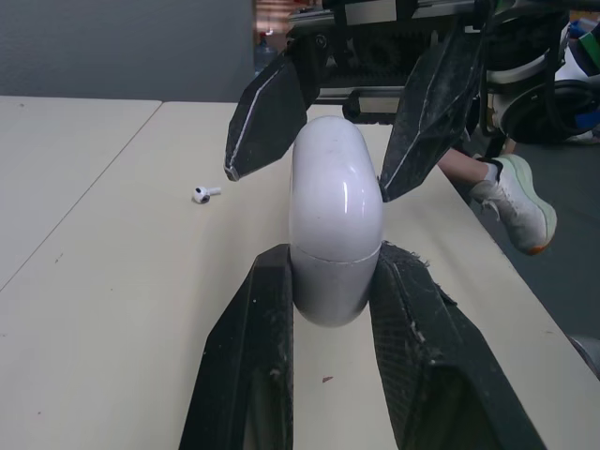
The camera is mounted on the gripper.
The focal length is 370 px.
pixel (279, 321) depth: 6.6 centimetres.
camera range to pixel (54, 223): 33.8 centimetres.
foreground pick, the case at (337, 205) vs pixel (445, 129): The case at (337, 205).
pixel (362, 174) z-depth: 8.0 centimetres.
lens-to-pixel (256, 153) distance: 11.6 centimetres.
